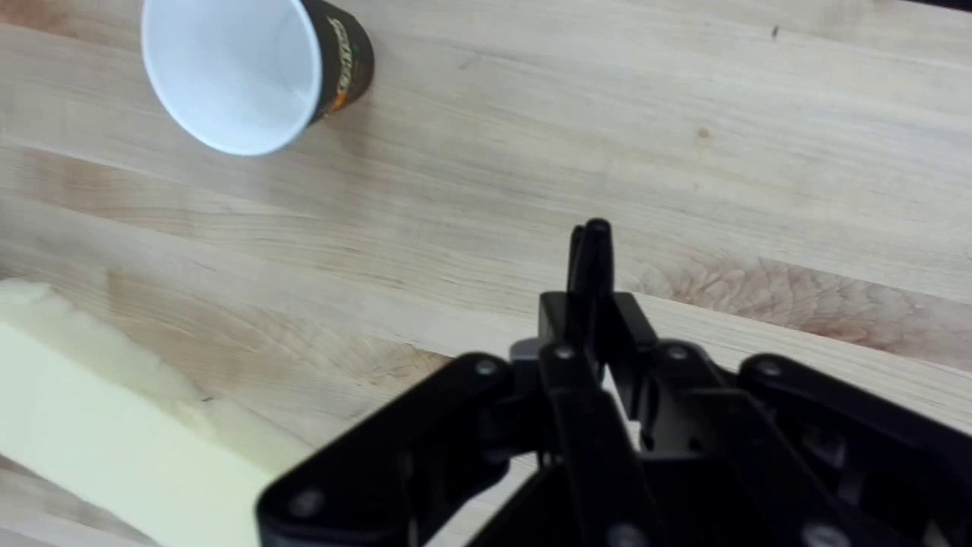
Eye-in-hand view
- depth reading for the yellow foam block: 42.8 centimetres
